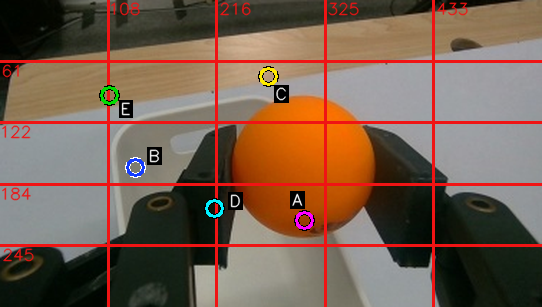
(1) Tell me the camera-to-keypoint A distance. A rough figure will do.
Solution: 82 millimetres.
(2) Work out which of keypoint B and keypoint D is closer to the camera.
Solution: Keypoint D.
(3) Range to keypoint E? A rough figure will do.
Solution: 316 millimetres.
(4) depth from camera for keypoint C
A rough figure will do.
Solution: 357 millimetres.
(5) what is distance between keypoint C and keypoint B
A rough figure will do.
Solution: 213 millimetres.
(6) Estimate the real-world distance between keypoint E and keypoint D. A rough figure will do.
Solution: 294 millimetres.
